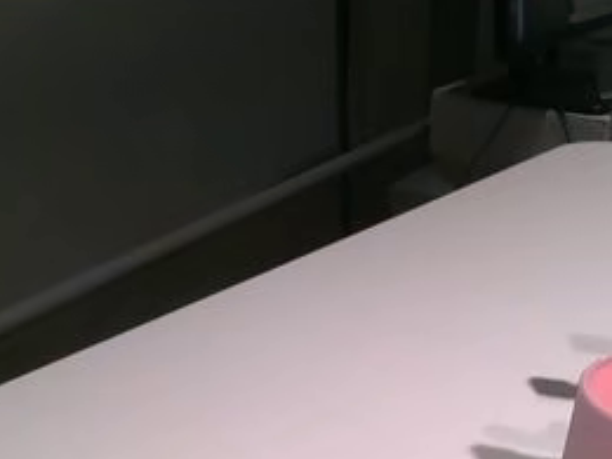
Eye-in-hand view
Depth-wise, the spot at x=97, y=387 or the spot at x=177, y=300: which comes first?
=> spot at x=97, y=387
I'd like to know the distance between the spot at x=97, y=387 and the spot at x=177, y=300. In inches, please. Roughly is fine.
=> 32
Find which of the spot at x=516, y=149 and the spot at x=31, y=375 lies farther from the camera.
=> spot at x=516, y=149
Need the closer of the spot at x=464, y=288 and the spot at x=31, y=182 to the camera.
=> spot at x=464, y=288
